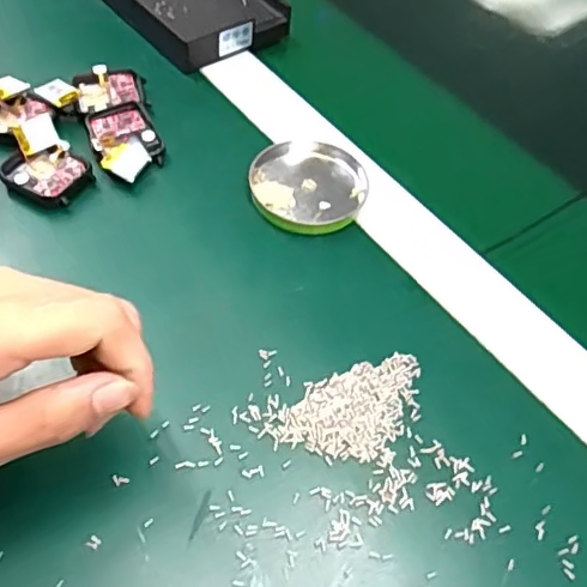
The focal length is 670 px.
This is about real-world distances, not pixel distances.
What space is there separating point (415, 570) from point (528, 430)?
8.5 centimetres

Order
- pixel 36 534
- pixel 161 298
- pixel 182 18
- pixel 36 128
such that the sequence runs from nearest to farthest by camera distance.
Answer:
pixel 36 534
pixel 161 298
pixel 36 128
pixel 182 18

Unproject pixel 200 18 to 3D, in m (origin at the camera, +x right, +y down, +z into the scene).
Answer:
(-0.063, -0.185, 0.448)

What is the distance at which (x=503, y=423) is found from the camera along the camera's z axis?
30.5 cm

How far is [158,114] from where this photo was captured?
408 millimetres

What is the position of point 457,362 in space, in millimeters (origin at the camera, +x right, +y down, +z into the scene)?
(78, 33, 323)

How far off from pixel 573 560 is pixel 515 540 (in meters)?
0.023

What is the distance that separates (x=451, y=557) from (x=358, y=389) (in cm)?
7.9

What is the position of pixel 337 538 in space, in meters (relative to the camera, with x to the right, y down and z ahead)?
(0.017, 0.098, 0.268)

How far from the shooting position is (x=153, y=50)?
0.440 meters

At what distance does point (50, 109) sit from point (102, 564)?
261 millimetres

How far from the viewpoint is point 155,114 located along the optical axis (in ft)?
1.335

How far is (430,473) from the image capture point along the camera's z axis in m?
0.287

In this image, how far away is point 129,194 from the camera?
0.371 meters

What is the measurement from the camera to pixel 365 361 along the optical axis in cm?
31.6

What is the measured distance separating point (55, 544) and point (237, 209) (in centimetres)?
19.2

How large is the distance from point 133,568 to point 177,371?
89 mm

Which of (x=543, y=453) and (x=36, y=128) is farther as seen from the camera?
(x=36, y=128)

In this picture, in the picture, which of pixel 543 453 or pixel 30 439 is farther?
pixel 543 453

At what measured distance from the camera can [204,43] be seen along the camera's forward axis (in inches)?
16.90

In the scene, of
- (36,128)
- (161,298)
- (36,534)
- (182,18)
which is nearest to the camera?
(36,534)

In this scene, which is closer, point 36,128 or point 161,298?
point 161,298

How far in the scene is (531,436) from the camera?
0.994ft
